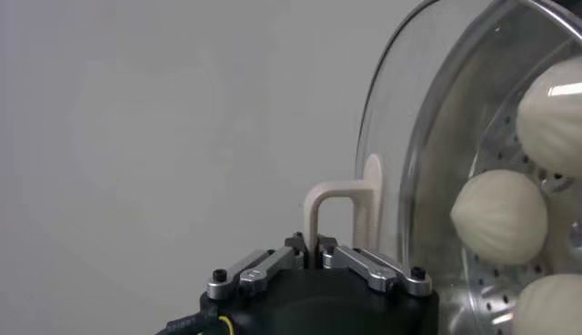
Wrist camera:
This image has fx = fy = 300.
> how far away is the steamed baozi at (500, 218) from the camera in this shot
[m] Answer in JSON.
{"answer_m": 0.231}
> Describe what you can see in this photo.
A black gripper with metal linkages and a pale hooked attachment reaches up from the bottom of the view. On the right, a clear lid with a rim stands beside a metal steamer tray with holes, which holds several white buns. The background on the left is a plain grey surface.
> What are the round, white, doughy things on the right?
They look like buns, probably baozi.
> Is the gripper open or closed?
It looks closed, with its fingers brought together in the middle.
